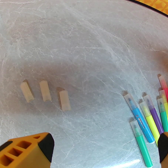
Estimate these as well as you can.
Determine the axial distance between the fingertips and the pens @ (155, 116).

12.6 centimetres.

Compute the lateral displacement of the pens @ (155, 116) from the center of the fingertips.

Right 13.5 centimetres.

